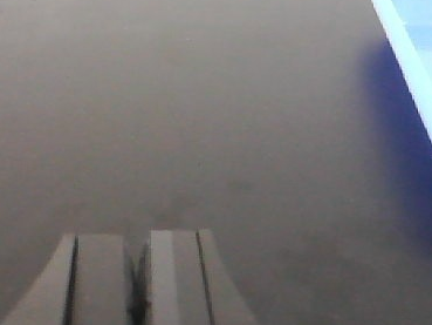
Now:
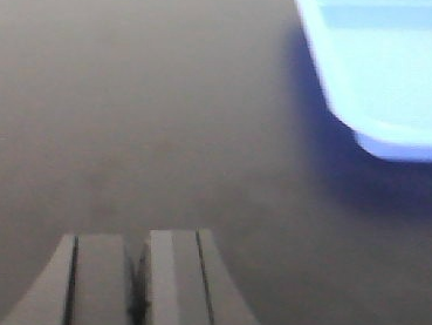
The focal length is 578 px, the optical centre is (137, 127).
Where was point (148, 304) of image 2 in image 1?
on the gripper
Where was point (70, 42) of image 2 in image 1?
[129, 58]
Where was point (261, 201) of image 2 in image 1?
[351, 253]
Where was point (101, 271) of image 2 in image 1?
on the gripper
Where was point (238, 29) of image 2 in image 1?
[310, 49]
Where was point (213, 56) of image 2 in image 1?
[285, 79]
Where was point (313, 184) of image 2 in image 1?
[409, 236]
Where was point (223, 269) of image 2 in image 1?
on the gripper
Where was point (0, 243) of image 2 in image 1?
hidden
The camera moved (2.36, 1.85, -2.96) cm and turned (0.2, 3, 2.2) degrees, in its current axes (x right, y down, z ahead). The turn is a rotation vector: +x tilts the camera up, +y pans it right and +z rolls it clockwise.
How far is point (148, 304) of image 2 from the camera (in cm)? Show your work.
In image 1: it moves with the camera, so can't triangulate
Depth by eye ≈ 9.4 cm
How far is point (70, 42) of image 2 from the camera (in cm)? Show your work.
In image 1: (129, 58)
Lens distortion: small
Without the rotation = (129, 58) rotated by (-0.2, -3, -2.2) degrees = (96, 61)
Disparity in x = 96 − 70 = 26 px
Pixels from centre = 96 − 137 = -41 px
Depth = (focal length × move right − pixels from centre × move ahead) / disparity = (578 × 2.36 − (-41) × (-2.96)) / 26 = (1364.08 − 121.36) / 26 = 1242.72 / 26 = 47.8 cm
